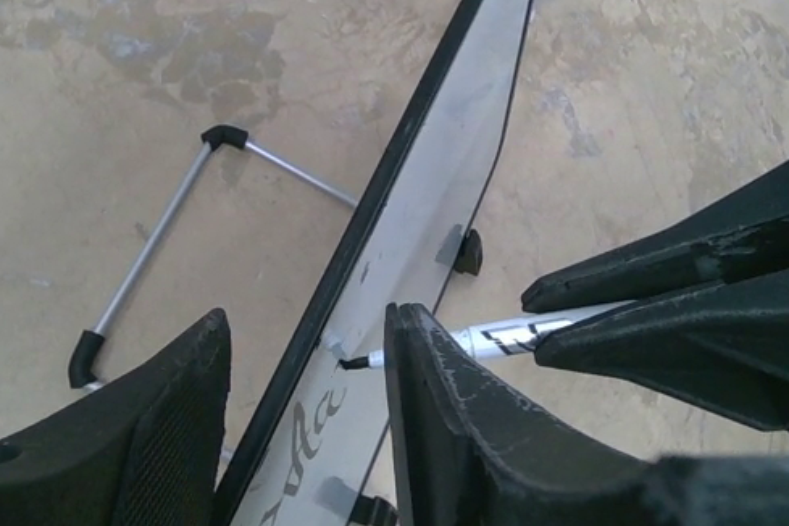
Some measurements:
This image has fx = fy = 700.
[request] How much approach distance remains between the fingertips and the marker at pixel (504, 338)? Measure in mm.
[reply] Approximately 18 mm.
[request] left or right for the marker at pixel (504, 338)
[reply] right
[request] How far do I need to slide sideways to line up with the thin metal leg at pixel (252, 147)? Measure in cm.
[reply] Roughly 4.9 cm left.
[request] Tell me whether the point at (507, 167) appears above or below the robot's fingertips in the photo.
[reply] In the photo, the point at (507, 167) is above the robot's fingertips.
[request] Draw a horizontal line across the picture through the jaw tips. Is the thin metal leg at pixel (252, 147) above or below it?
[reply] The thin metal leg at pixel (252, 147) appears above the jaw tips in the picture.
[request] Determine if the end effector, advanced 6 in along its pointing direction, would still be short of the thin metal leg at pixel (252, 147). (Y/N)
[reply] Y
